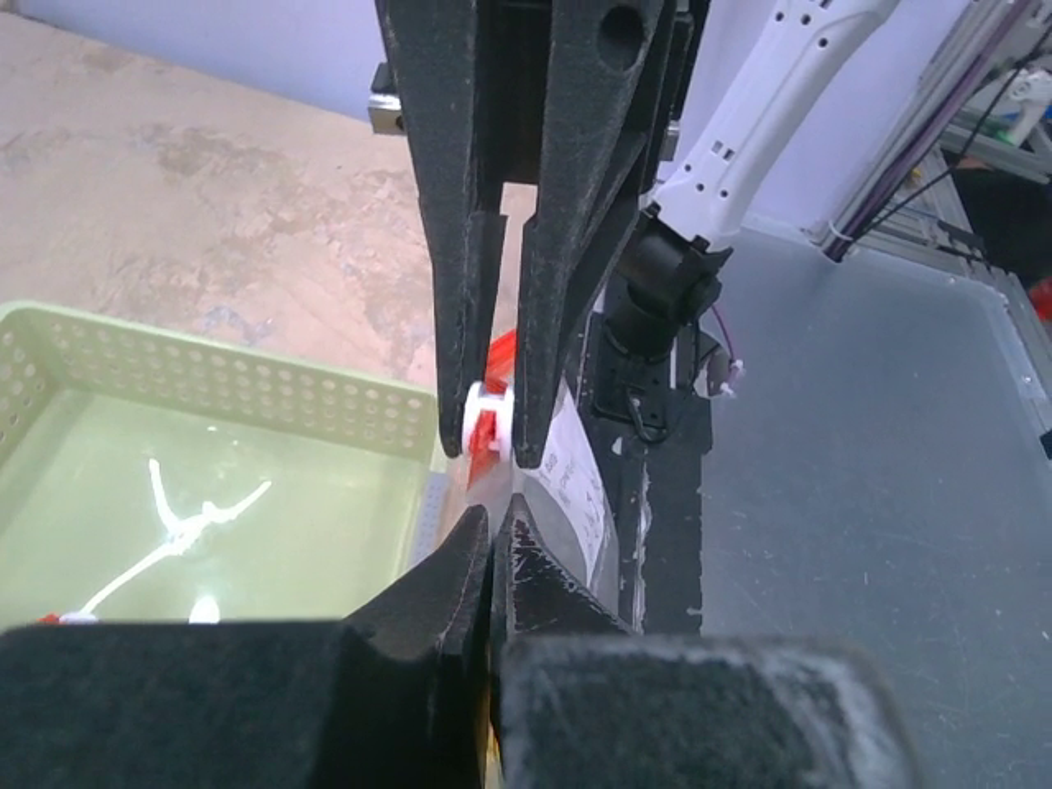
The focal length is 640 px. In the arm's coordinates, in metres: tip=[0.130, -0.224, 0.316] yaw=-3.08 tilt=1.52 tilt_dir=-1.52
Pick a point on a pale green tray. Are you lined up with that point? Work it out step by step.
Pale green tray: at (125, 418)
Spot straight below the gripper: (499, 507)
Gap right in the picture ≈ -0.226 m
Gap up in the picture ≈ 0.205 m
Picture right, in the arm's axes = (cos(yaw), sin(yaw)) = (cos(-3.08), sin(-3.08)) = (-0.998, -0.062)
Picture up, in the arm's axes = (-sin(yaw), cos(yaw)) = (0.062, -0.998)
Move = gap right × picture right + gap up × picture up = -0.226 × (-0.998, -0.062) + 0.205 × (0.062, -0.998) = (0.238, -0.191) m
Target = tip + move = (0.130, -0.224) + (0.238, -0.191) = (0.368, -0.415) m
Length of the move = √(0.238² + (-0.191)²) = 0.305 m
Lined up (within 0.02 m)? 0.305 ≥ 0.02, so no
